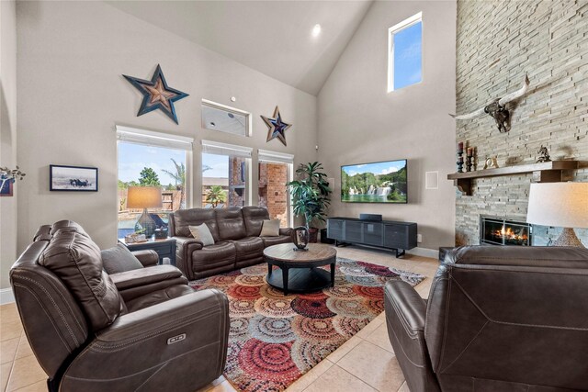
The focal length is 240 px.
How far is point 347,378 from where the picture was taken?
1569 millimetres

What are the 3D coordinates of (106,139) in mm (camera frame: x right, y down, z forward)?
(-2666, -808, 3426)

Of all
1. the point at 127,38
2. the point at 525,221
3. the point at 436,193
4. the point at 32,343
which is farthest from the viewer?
the point at 436,193

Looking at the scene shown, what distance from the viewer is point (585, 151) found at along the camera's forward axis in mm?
2205

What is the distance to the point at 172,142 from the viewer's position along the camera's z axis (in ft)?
13.3

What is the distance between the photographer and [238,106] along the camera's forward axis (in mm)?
4953

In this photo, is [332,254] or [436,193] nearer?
[332,254]

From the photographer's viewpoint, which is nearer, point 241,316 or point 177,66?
point 241,316

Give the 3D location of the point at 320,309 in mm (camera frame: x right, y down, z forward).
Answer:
(265, 1153, 2443)

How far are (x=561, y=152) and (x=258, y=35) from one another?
4.78 metres

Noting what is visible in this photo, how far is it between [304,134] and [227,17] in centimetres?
297

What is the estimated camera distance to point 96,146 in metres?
3.34

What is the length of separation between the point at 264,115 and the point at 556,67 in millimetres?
4487

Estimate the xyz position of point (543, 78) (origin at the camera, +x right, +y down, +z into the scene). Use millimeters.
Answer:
(2704, -1275, 2617)

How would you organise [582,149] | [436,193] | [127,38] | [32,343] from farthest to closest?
1. [436,193]
2. [127,38]
3. [582,149]
4. [32,343]

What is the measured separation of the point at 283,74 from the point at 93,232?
4.73 meters

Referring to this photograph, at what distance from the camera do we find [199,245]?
331cm

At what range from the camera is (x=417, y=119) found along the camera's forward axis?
4719 millimetres

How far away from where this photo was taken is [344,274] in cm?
346

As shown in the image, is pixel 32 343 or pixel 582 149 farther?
pixel 582 149

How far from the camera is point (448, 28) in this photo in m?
4.30

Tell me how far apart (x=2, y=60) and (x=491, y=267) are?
4.26 metres

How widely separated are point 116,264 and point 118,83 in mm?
2868
